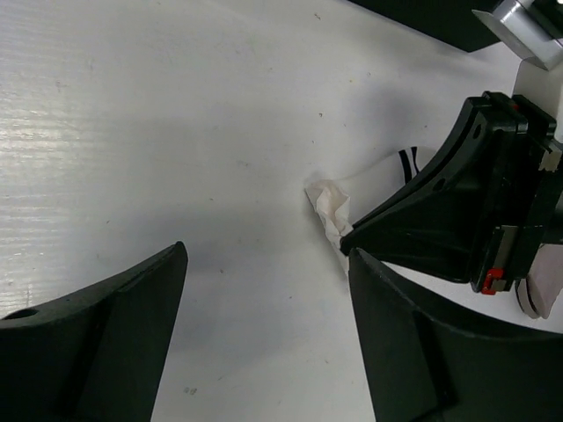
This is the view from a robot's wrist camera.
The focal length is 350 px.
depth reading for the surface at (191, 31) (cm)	22
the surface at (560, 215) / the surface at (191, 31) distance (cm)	24
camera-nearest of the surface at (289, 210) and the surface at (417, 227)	surface at (417, 227)
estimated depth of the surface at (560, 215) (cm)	18
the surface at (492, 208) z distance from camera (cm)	18
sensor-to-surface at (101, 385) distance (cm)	8
